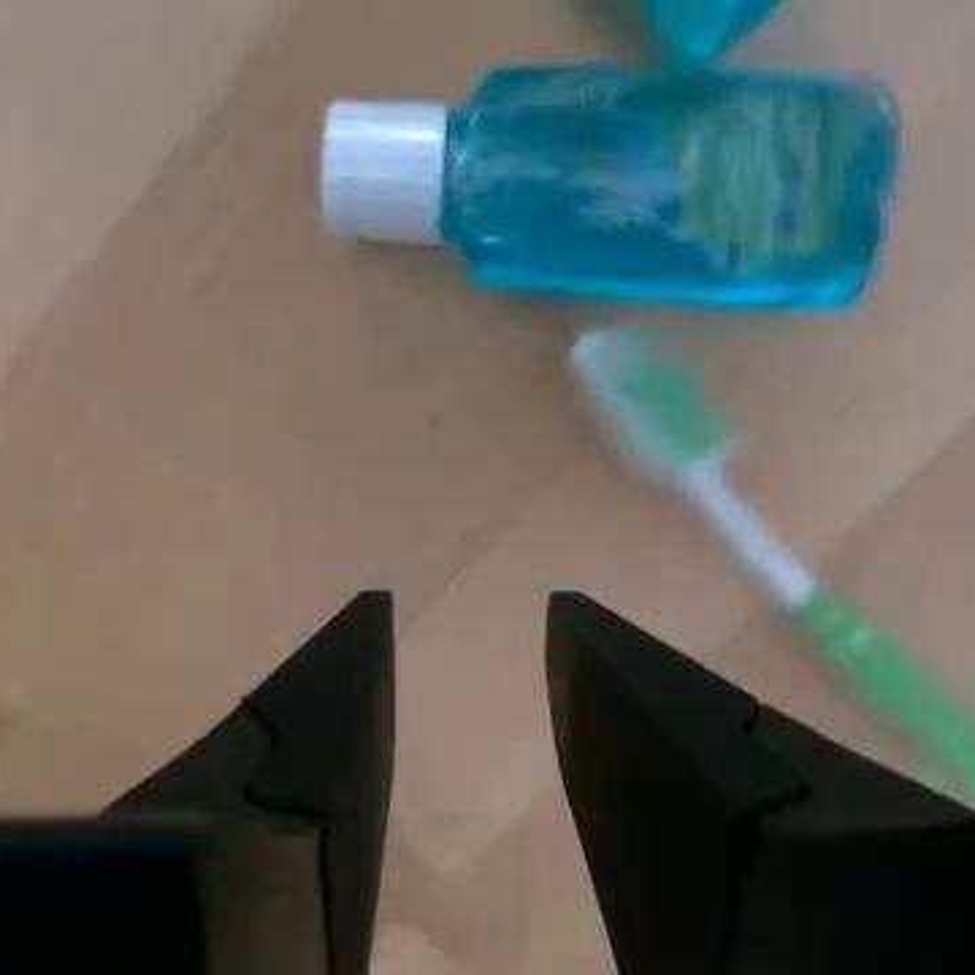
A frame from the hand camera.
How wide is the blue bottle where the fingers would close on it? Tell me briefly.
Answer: A grasp on the blue bottle requires a jaw opening of about 37mm.
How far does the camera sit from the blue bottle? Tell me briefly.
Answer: The blue bottle appears at a camera distance of 134mm.
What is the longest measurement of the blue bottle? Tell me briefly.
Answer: A ruler laid along the blue bottle would read about 89mm.
